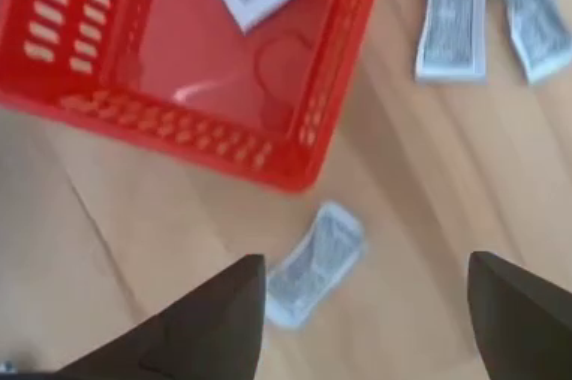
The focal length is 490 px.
Input: To bring the red basket at column 122, row 54 to the white packet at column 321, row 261, is the motion to the right or to the left in the image?
a. left
b. right
Output: b.
Input: Is the white packet less than 0.01 meters in width?
a. No
b. Yes
Output: a.
Input: For moving the white packet to the red basket at column 122, row 54, state the direction in the image: up or down.
a. up
b. down
Output: a.
